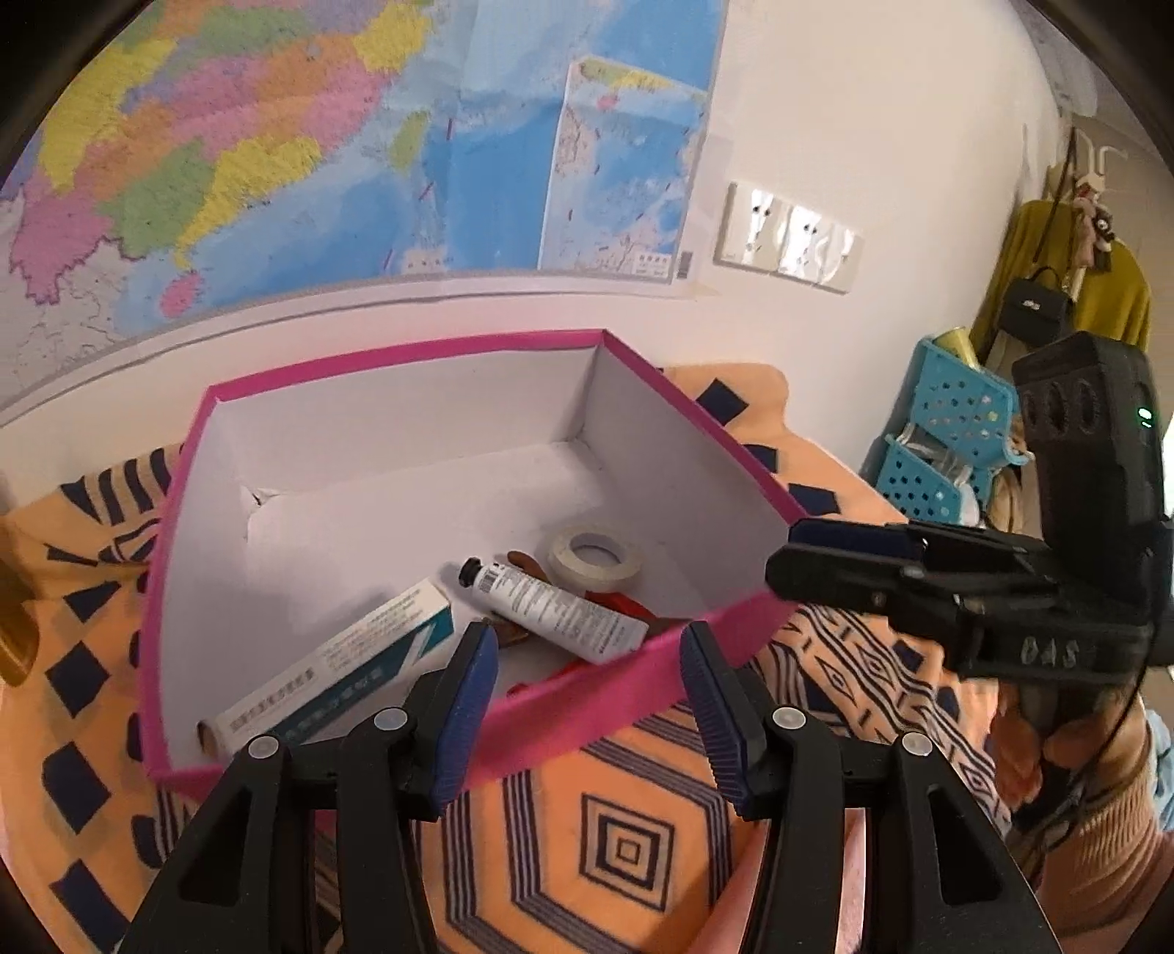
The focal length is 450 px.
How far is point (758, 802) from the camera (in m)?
0.063
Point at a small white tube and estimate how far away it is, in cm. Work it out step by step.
Pixel: (588, 630)
Edge pixels: (539, 635), (559, 589)
Apparent span = sqrt((559 - 539)^2 + (635 - 589)^2) = 50 px
Real span: about 2.7 cm
Distance from the camera = focal length * real span / apparent span = 450 * 2.7 / 50 = 24.3 cm
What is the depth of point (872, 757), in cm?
6.5
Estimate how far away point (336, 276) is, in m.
0.242
